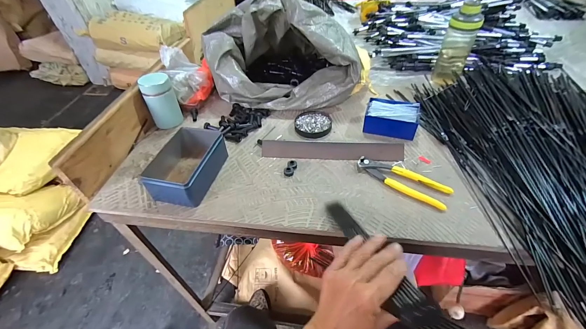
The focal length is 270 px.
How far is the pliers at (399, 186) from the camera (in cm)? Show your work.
Edge pixels: (357, 165), (446, 205)
Actual span across the line of sight ≈ 17.7 cm
Span in the image = √((446 - 357)² + (205 - 165)²) = 98 px
Distance from the camera = focal length × actual span / span in the image = 270 × 17.7 / 98 = 48.8 cm
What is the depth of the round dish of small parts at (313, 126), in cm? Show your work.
Edge pixels: (293, 124), (332, 124)
Actual span across the line of sight ≈ 8.8 cm
Span in the image = 332 - 293 = 39 px
Distance from the camera = focal length × actual span / span in the image = 270 × 8.8 / 39 = 60.9 cm
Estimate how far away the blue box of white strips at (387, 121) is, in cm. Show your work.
Edge pixels: (364, 114), (418, 123)
Actual span across the line of sight ≈ 12.0 cm
Span in the image = √((418 - 364)² + (123 - 114)²) = 55 px
Distance from the camera = focal length × actual span / span in the image = 270 × 12.0 / 55 = 58.9 cm
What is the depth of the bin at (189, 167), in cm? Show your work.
Edge pixels: (215, 130), (160, 201)
Actual span across the line of sight ≈ 17.1 cm
Span in the image = √((215 - 160)² + (201 - 130)²) = 90 px
Distance from the camera = focal length × actual span / span in the image = 270 × 17.1 / 90 = 51.3 cm
